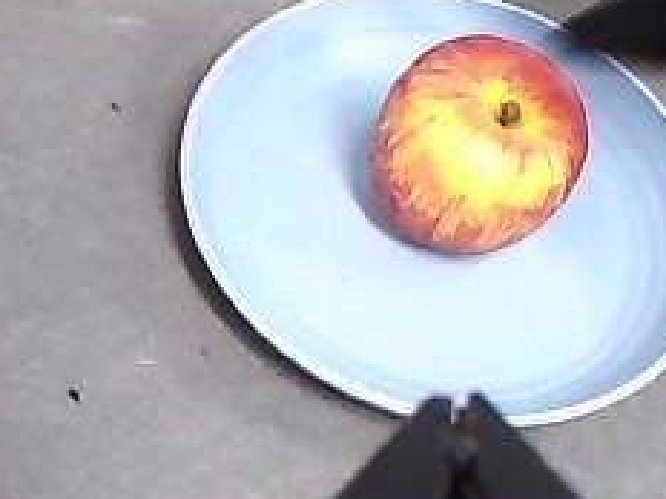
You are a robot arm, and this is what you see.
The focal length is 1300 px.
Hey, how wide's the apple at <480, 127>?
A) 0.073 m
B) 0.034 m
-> A) 0.073 m
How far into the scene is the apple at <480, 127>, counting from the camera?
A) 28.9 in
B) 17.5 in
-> B) 17.5 in
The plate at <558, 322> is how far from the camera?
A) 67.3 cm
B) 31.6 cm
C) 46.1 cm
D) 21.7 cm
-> C) 46.1 cm
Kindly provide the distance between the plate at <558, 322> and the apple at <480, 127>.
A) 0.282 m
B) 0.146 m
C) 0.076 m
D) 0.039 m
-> C) 0.076 m
